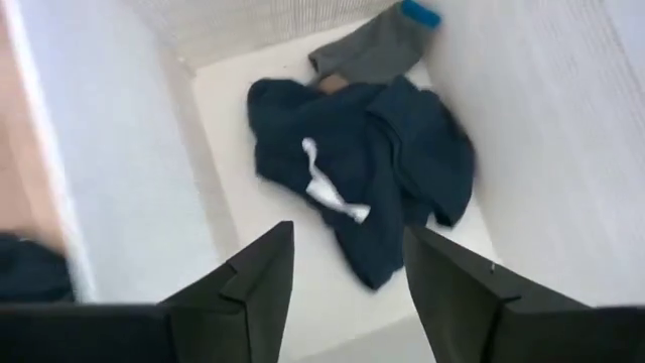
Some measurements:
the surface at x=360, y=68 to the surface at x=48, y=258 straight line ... 0.37 m
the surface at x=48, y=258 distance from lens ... 0.31 m
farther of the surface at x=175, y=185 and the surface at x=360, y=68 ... the surface at x=360, y=68
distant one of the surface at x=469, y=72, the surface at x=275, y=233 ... the surface at x=469, y=72
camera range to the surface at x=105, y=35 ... 0.20 m
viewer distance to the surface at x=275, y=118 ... 0.30 m
